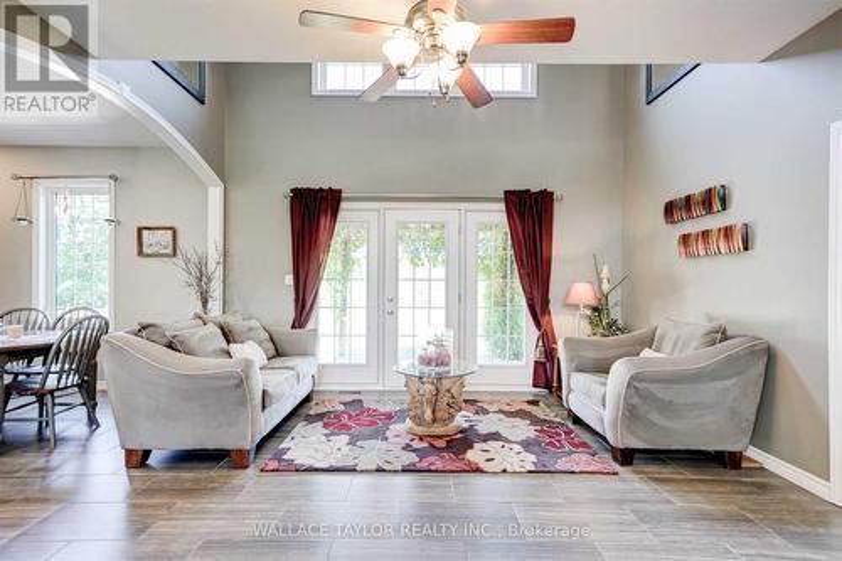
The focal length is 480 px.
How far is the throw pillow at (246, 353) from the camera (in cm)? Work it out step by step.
Edges: (228, 345), (268, 360)
Physical size ≈ 37.3 cm
Size in pixels = √((268 − 228)² + (360 − 345)²) = 43 px
Depth = focal length × physical size / size in pixels = 480 × 37.3 / 43 = 416.4 cm
